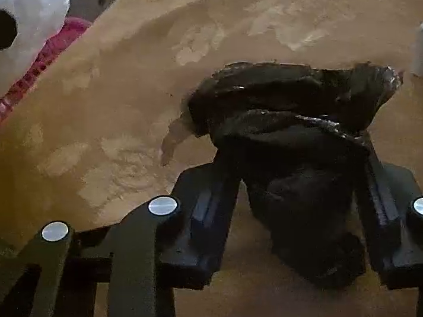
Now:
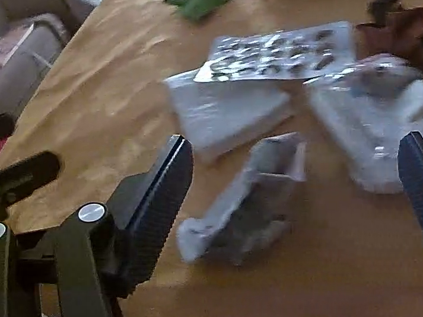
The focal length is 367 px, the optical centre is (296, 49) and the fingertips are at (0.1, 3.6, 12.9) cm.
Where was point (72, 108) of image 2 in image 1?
[208, 17]
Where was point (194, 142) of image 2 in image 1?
out of view
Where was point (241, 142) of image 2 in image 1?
out of view
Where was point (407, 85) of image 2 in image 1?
out of view
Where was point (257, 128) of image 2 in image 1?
out of view
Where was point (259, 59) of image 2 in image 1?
out of view
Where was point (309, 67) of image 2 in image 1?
out of view
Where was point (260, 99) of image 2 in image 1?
out of view
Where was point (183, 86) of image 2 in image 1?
out of view
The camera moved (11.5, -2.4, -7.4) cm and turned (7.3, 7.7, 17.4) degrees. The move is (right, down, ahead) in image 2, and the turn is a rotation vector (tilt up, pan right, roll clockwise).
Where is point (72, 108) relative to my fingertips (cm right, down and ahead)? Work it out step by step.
In image 1: (208, 17)
Lens distortion: too large to triangulate
Estimated depth ≈ 26.0 cm
Right of the camera ≈ -18.6 cm
Down from the camera ≈ 4.8 cm
From the fingertips = (right, down, depth) − fingertips = (-18.6, 4.8, 26.0) − (0.1, 3.6, 12.9) = (-18.7, 1.2, 13.1) cm
Between the fingers? no
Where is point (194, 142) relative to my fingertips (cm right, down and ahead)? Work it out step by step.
In image 1: out of view, so can't triangulate
Estimated depth ≈ 18.7 cm
Right of the camera ≈ -5.5 cm
Down from the camera ≈ 5.0 cm
From the fingertips = (right, down, depth) − fingertips = (-5.5, 5.0, 18.7) − (0.1, 3.6, 12.9) = (-5.6, 1.4, 5.8) cm
Between the fingers? no
